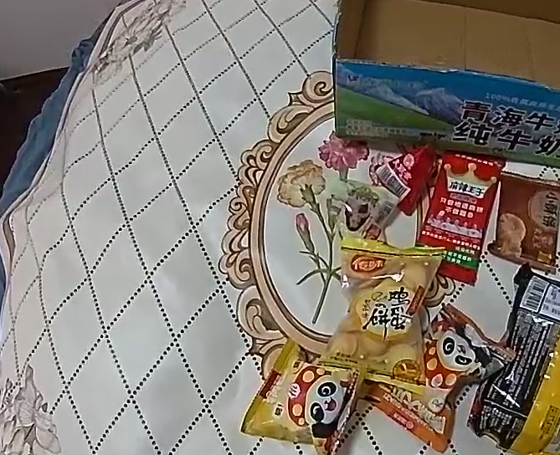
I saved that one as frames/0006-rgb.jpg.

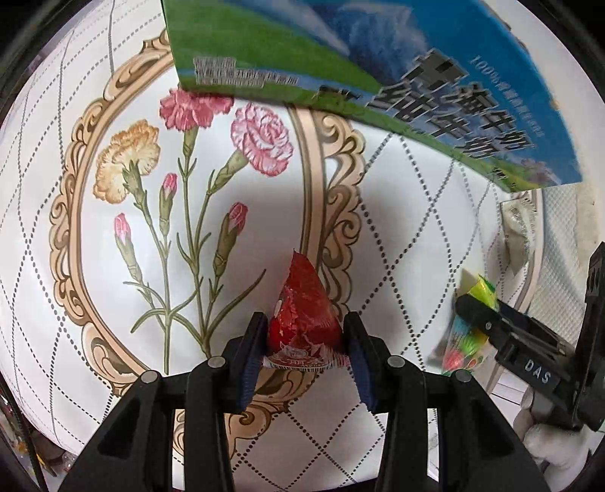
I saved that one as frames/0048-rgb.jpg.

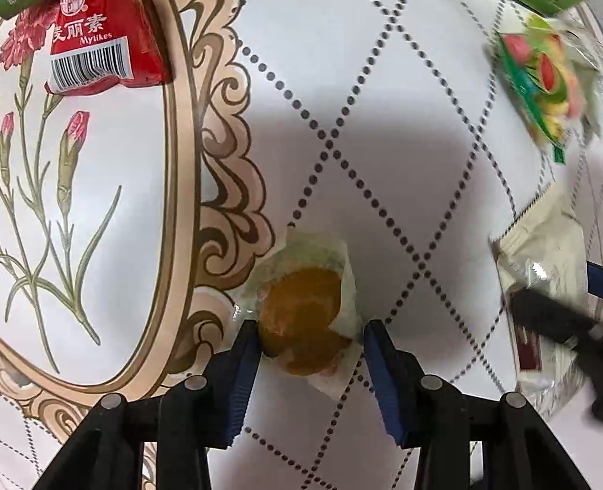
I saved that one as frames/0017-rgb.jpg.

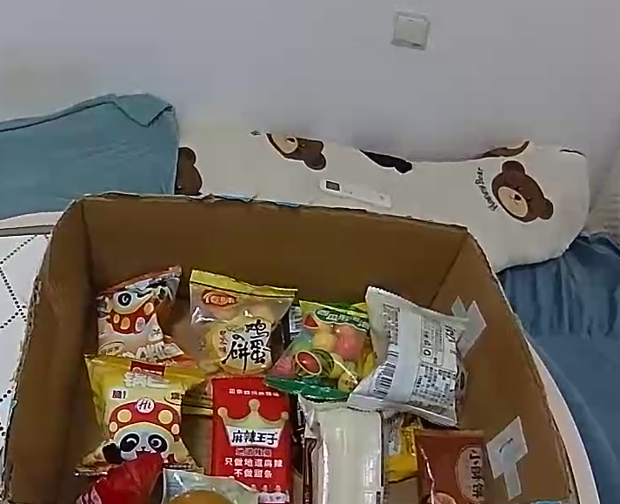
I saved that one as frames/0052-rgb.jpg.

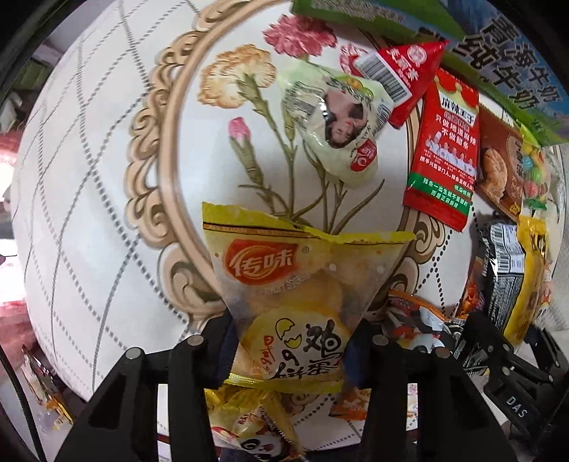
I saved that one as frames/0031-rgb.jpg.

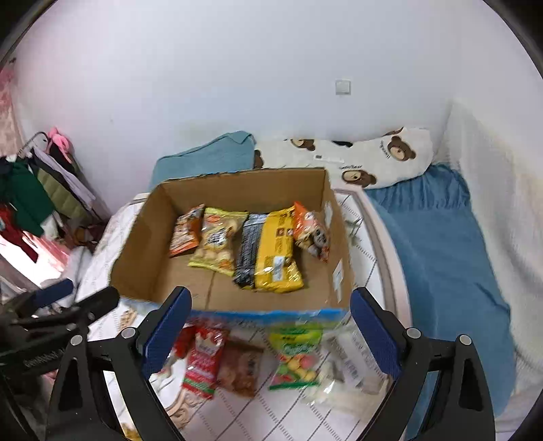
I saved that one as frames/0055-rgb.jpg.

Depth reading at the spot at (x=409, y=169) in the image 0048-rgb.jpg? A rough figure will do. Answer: about 5 in
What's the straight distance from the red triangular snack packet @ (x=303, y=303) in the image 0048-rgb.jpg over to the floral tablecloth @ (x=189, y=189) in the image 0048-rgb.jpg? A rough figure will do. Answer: about 3 in
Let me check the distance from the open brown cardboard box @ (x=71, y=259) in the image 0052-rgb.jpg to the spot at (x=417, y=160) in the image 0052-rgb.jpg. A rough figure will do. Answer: about 42 in
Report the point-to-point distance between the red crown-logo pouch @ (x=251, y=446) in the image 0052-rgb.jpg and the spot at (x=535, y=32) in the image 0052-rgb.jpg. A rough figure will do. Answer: about 47 in
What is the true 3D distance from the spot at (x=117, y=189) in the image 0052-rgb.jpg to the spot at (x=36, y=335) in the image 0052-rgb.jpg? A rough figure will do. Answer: about 32 in
